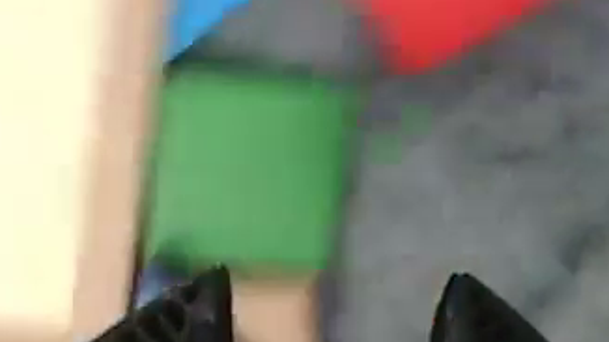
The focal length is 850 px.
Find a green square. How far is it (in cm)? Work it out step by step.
Location: (254, 146)
Edges: (241, 266), (260, 73)
Span in pixels = sqrt((260 - 241)**2 + (266 - 73)**2) = 194 px
Actual span ~ 3.8 cm
Distance from the camera = focal length * actual span / span in pixels = 850 * 3.8 / 194 = 16.6 cm
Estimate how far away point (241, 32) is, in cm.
15.9
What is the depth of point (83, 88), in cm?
15.8
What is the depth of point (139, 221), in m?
0.162
